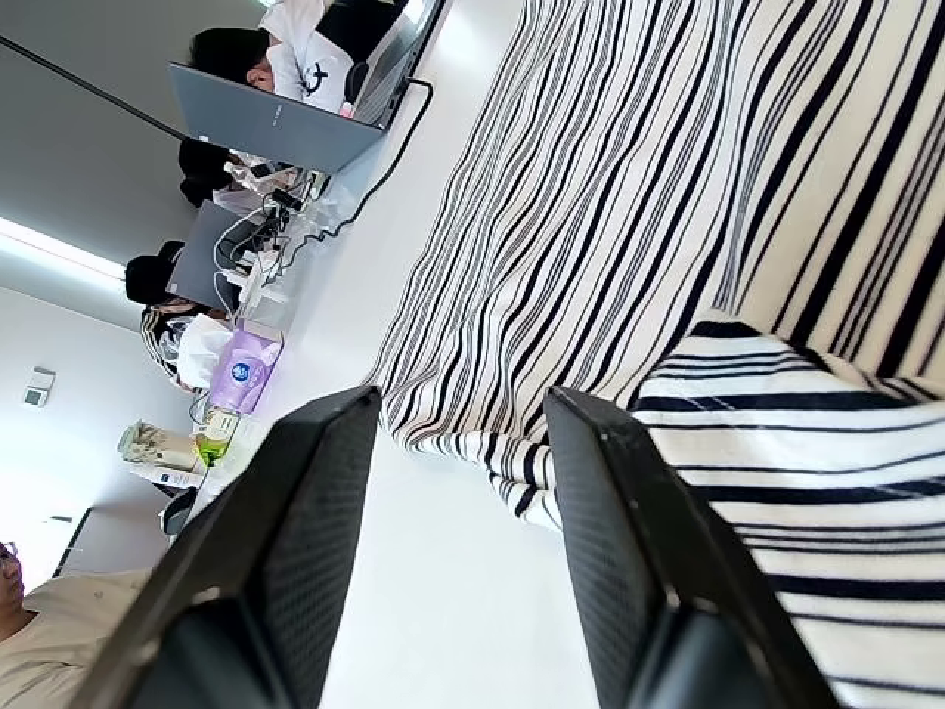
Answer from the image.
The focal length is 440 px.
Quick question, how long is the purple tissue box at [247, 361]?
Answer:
136 mm
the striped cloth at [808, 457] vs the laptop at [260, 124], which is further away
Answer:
The laptop
